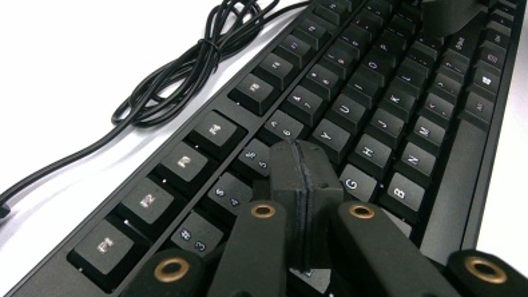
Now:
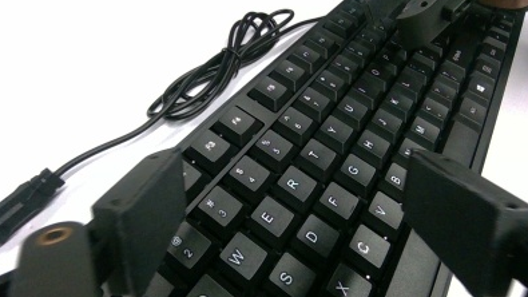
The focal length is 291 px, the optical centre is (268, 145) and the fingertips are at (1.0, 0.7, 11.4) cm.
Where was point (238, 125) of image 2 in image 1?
[217, 134]
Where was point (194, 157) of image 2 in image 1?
[166, 176]
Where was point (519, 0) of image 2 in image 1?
out of view
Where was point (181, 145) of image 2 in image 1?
[150, 161]
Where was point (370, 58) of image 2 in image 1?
[367, 48]
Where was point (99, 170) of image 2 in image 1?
[55, 191]
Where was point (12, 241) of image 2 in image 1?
out of view
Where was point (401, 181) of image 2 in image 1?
[405, 194]
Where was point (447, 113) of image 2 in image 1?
[452, 110]
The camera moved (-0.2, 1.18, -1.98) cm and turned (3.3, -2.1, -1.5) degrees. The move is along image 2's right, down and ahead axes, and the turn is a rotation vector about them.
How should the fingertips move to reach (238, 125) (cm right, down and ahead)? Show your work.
Same point in image 1: (217, 134)
Lens distortion: small
With the camera's turn undone = (217, 134) rotated by (-3.3, 2.1, 1.5) degrees = (228, 150)
Disparity in y = 150 - 125 = 25 px
Pixels from centre = 150 - 145 = 5 px
Depth = (focal length * move down - pixels from centre * move ahead) / disparity = (291 * 1.18 - 5 * (-1.98)) / 25 = (343.38 - (-9.9)) / 25 = 353.28 / 25 = 14.1 cm
Right of the camera = (x - centre x) * depth / focal length = (238 - 268) * 14.1 / 291 = -1.5 cm
Down from the camera = (y - centre y) * depth / focal length = (125 - 145) * 14.1 / 291 = -1.0 cm
Offset = (right, down, depth) - fingertips = (-1.5, -1.0, 14.1) - (1.0, 0.7, 11.4) = (-2.5, -1.7, 2.7) cm
Between the fingers? no
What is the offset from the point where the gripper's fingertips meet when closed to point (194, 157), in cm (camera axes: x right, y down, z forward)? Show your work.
Same point in image 1: (166, 176)
Lens distortion: small
With the camera's turn undone = (166, 176) rotated by (-3.3, 2.1, 1.5) degrees = (176, 190)
Disparity in y = 190 - 157 = 33 px
Pixels from centre = 190 - 145 = 45 px
Depth = (focal length * move down - pixels from centre * move ahead) / disparity = (291 * 1.18 - 45 * (-1.98)) / 33 = (343.38 - (-89.1)) / 33 = 432.48 / 33 = 13.1 cm
Right of the camera = (x - centre x) * depth / focal length = (194 - 268) * 13.1 / 291 = -3.3 cm
Down from the camera = (y - centre y) * depth / focal length = (157 - 145) * 13.1 / 291 = 0.5 cm
Offset = (right, down, depth) - fingertips = (-3.3, 0.5, 13.1) - (1.0, 0.7, 11.4) = (-4.3, -0.2, 1.7) cm
Between the fingers? no
